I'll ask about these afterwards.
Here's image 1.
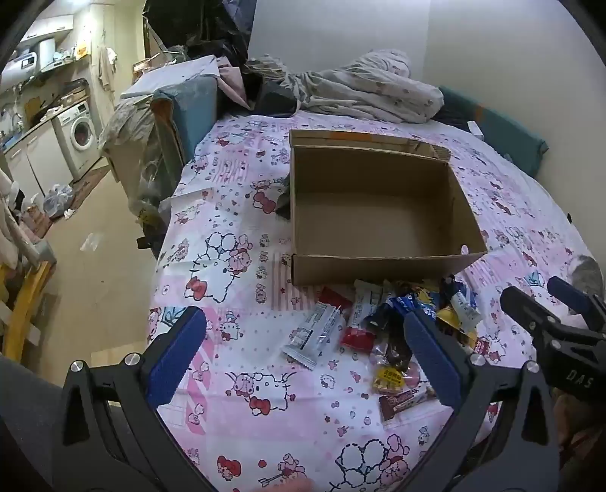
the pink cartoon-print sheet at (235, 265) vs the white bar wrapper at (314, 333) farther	pink cartoon-print sheet
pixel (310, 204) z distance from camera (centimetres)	39.9
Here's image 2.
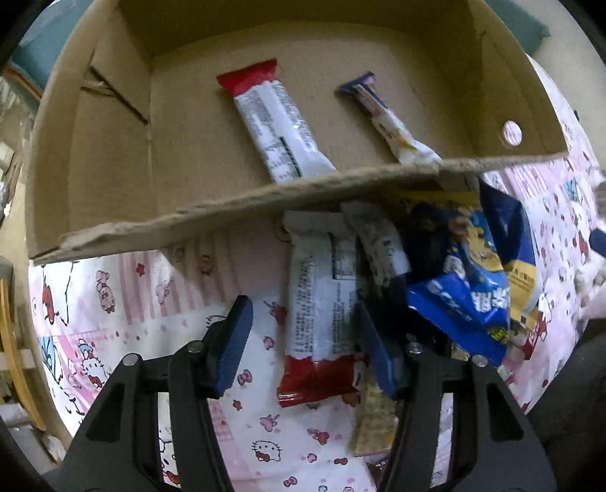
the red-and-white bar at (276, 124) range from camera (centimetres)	12.4
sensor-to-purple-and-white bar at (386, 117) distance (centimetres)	13.1
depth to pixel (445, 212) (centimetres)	11.1
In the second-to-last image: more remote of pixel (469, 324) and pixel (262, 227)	pixel (262, 227)
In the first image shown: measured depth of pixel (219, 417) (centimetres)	18.4
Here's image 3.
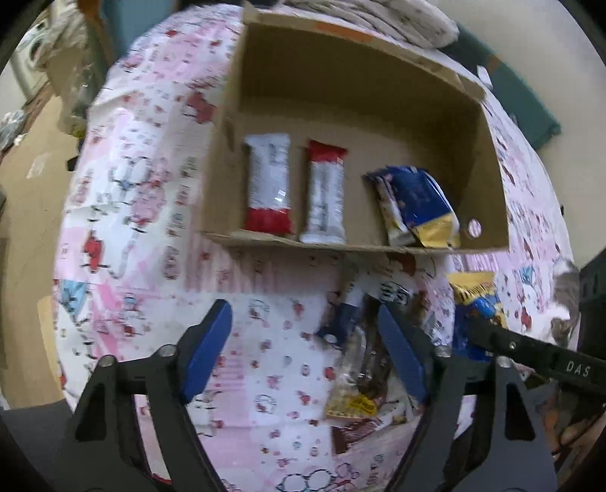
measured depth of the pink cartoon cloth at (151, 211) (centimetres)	18.7
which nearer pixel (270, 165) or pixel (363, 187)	pixel (270, 165)
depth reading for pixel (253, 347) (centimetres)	17.5
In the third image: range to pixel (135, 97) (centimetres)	21.7
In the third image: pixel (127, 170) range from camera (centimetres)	19.2
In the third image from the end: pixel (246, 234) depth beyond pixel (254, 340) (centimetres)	12.3
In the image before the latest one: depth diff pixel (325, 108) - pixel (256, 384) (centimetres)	2.9
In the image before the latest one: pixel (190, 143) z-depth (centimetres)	12.9
